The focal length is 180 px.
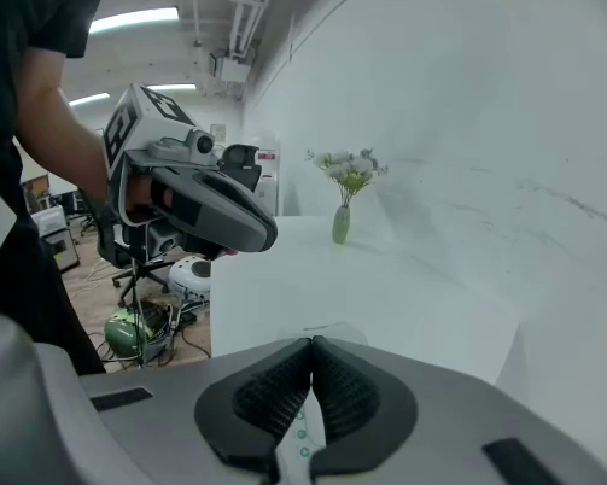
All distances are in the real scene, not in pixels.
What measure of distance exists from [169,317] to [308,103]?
6.280ft

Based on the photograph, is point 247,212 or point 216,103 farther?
point 216,103

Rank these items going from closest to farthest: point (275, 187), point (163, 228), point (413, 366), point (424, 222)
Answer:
1. point (413, 366)
2. point (163, 228)
3. point (424, 222)
4. point (275, 187)

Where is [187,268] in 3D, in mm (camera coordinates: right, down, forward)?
(-1007, 221, 1448)

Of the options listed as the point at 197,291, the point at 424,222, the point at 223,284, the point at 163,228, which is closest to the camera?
the point at 163,228

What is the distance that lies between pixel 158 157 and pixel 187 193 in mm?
56

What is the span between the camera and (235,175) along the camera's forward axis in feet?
4.855

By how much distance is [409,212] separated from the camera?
606 millimetres

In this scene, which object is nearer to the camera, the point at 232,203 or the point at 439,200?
the point at 232,203

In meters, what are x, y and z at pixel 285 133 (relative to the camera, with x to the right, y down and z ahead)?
(-0.192, -1.122, 1.732)

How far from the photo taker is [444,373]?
0.169 ft

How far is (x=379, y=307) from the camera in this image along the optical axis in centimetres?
36.3

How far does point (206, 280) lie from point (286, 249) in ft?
3.708

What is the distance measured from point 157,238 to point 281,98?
2299 millimetres

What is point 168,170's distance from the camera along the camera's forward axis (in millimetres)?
127

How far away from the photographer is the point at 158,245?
15.4 cm

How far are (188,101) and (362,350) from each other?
22.266ft

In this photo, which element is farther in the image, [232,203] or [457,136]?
[457,136]

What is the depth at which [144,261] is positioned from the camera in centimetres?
15.5

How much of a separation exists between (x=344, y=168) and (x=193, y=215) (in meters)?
0.473

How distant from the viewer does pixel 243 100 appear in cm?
455.3

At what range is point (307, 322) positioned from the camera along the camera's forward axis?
317mm

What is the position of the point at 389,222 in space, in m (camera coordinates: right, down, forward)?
(0.343, -0.081, 0.693)
